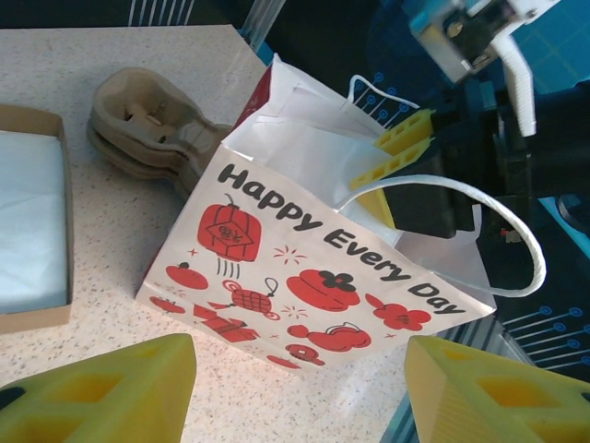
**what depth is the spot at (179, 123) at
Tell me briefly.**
Somewhere near 17.2 inches.

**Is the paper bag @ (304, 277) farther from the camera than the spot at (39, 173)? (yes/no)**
No.

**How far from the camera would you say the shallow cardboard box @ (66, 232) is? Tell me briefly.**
Depth: 13.4 inches.

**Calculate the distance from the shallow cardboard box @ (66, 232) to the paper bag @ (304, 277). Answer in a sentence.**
That's roughly 9.4 inches.

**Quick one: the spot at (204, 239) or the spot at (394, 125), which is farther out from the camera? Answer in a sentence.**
The spot at (394, 125) is the farther one.

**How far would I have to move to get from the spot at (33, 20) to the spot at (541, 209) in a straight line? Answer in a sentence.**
They're about 31.4 inches apart.

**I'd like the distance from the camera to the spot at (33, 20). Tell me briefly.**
Roughly 18.6 inches.

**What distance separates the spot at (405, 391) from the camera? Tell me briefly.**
Estimated at 19.6 inches.

